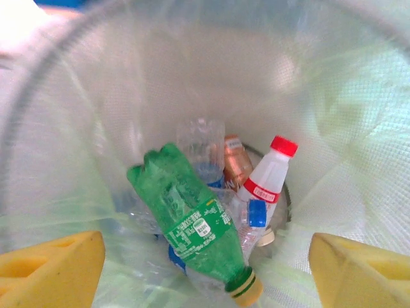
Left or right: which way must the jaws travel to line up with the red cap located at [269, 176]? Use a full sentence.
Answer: From the hand's current position, the red cap located at [269, 176] is to the right.
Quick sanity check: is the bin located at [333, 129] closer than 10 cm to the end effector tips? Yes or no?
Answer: No.
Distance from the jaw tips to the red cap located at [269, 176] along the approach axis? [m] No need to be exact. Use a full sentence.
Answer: Projected onto the approach axis, the distance from the fingertips to the red cap located at [269, 176] comes to 0.18 m.
